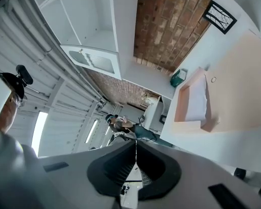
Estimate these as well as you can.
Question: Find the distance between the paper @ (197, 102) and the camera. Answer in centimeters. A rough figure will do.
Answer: 30 cm, roughly.

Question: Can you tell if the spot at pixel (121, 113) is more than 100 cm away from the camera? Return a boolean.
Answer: true

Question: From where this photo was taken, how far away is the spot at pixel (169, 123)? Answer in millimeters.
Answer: Roughly 526 mm from the viewpoint.

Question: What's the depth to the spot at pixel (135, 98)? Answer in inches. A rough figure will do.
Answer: 80 in or so.

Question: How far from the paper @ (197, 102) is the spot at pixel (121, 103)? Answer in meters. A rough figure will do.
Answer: They're about 3.25 m apart.

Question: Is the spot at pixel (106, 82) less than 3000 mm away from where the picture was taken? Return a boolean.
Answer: true

